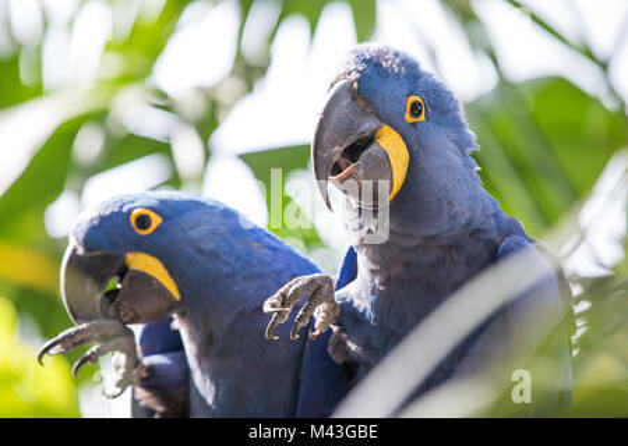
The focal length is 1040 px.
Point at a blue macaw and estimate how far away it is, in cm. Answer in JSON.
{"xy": [415, 227], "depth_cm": 85.5}
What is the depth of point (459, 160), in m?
0.876
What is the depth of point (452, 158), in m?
0.867
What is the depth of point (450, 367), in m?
0.874
